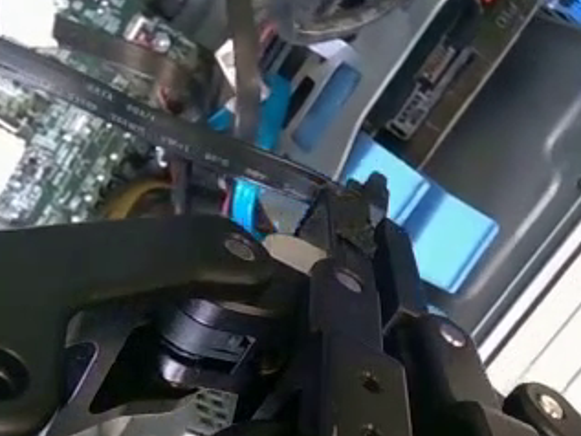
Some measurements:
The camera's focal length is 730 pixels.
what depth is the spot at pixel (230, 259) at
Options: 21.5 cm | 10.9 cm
10.9 cm
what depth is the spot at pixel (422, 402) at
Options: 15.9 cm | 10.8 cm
10.8 cm
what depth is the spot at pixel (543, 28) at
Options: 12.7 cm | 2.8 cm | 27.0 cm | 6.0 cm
27.0 cm
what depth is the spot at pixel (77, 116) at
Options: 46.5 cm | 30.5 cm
30.5 cm
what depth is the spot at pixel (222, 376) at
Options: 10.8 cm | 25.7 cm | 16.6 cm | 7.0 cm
10.8 cm
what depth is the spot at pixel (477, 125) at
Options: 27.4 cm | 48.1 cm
27.4 cm
